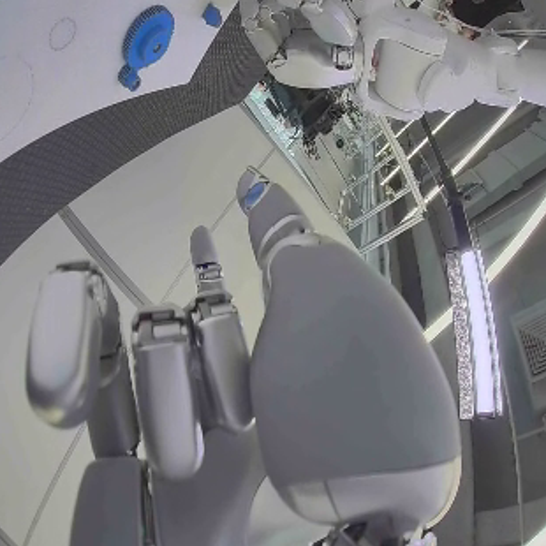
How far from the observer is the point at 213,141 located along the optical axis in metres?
1.215

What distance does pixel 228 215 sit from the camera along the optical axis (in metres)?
1.376

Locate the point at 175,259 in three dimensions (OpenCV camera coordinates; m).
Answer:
(-0.494, -0.055, 1.145)

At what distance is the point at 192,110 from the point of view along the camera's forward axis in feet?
1.517

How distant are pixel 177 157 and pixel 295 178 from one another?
2.237ft

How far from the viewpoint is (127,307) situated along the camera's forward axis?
96.0cm

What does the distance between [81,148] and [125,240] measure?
31.40 inches

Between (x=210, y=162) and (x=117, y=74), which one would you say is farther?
(x=210, y=162)

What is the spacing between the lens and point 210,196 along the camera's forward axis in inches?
49.71

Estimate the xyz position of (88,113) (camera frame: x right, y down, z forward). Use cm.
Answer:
(-20.7, -14.5, 19.9)

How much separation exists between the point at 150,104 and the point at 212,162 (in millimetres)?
978

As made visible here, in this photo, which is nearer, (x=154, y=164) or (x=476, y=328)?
(x=476, y=328)

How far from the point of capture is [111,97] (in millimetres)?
214

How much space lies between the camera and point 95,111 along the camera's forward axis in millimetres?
209

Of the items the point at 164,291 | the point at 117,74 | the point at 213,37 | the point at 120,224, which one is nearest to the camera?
the point at 117,74

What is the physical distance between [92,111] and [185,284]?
1066 millimetres

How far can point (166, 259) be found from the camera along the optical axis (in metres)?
1.103

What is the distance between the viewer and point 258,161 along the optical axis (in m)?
1.420

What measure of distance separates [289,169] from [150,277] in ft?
2.973

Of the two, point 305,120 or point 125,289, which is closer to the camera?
point 125,289

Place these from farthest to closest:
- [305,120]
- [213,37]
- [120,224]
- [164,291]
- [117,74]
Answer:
[305,120] → [164,291] → [120,224] → [213,37] → [117,74]

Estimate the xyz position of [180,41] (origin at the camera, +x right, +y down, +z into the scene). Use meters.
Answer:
(-0.119, -0.241, 0.240)

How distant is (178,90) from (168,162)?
2.638 ft
